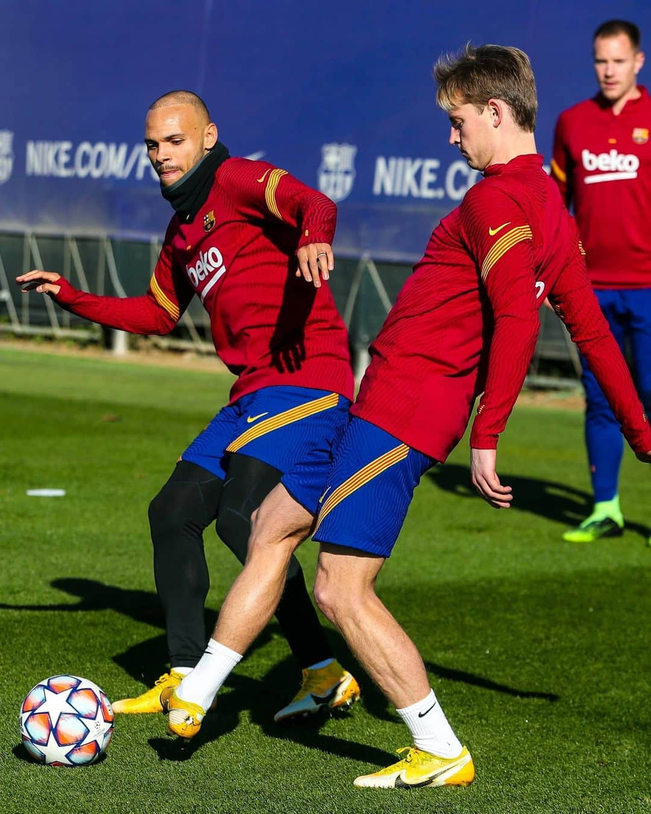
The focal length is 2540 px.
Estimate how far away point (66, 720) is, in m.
7.60
